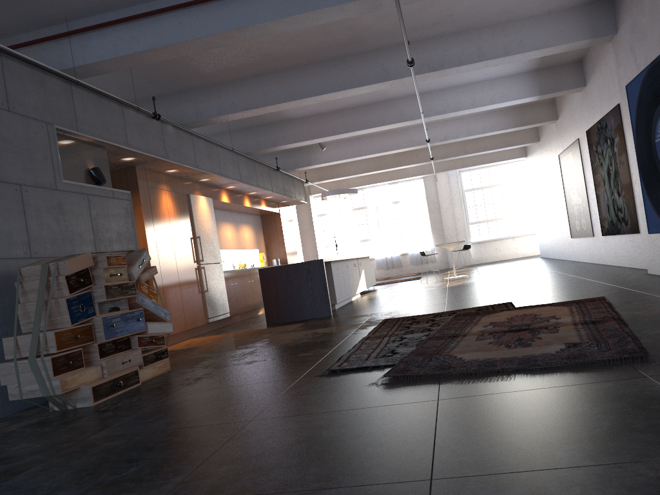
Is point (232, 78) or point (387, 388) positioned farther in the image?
point (232, 78)

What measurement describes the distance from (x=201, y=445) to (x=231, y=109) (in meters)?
7.07

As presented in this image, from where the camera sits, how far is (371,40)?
8.27 metres

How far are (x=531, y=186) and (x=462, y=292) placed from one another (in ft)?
35.3

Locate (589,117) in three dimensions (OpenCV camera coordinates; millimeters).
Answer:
(4541, -2751, 11031)

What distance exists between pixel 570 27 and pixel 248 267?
30.5 ft

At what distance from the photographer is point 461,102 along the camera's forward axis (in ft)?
37.1

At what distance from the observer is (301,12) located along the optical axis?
593 cm

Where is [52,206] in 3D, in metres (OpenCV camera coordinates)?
(-3.04, -0.54, 5.74)

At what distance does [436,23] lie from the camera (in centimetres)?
802

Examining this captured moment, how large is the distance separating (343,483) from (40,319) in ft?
11.4

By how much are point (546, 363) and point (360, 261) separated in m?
10.5

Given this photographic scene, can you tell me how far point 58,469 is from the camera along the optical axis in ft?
9.74

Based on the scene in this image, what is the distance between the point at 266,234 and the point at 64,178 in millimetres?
9257

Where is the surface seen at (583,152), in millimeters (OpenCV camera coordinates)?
(4766, -2236, 11869)

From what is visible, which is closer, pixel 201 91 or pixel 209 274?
pixel 201 91

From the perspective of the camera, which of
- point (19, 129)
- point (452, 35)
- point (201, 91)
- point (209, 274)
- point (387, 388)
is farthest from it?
point (209, 274)

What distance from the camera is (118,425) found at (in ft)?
12.4

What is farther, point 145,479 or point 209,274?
point 209,274

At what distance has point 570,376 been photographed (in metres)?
3.23

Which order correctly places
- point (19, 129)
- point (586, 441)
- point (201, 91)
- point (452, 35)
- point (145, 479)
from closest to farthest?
point (586, 441), point (145, 479), point (19, 129), point (452, 35), point (201, 91)

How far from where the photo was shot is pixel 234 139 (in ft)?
39.8

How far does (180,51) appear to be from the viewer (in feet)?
21.0
